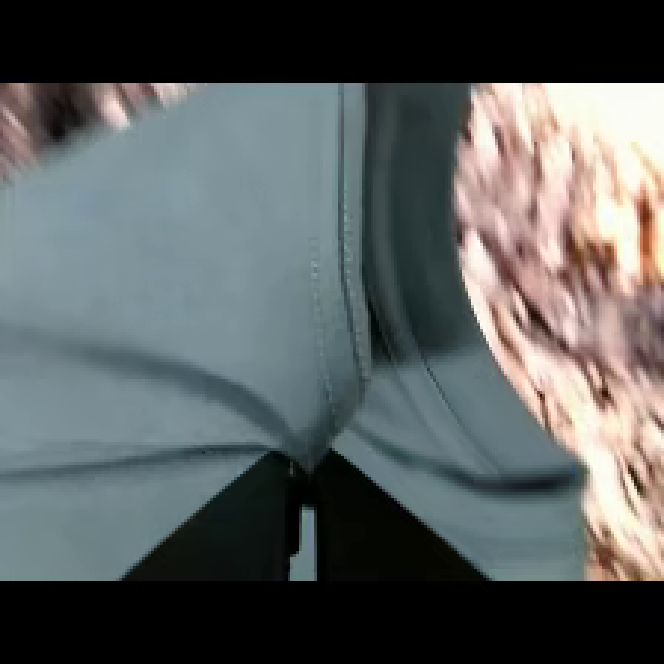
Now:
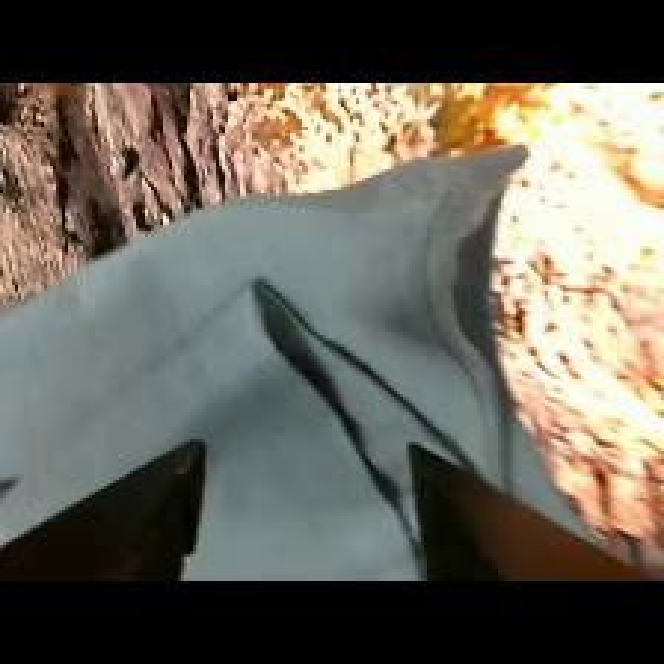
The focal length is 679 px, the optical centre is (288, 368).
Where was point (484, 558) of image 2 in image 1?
on the gripper
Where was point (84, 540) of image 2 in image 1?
on the gripper
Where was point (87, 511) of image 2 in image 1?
on the gripper
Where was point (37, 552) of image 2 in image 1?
on the gripper
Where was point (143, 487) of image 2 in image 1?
on the gripper
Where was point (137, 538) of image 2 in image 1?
on the gripper
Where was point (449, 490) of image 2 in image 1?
on the gripper
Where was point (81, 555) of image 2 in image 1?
on the gripper
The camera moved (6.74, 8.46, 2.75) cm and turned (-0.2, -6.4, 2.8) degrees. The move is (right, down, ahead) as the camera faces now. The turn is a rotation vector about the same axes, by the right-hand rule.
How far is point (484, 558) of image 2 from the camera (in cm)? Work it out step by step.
Same point in image 1: it moves with the camera, so can't triangulate
Depth by eye ≈ 14.3 cm
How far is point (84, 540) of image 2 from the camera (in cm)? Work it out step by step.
Same point in image 1: it moves with the camera, so can't triangulate
Depth by eye ≈ 12.5 cm
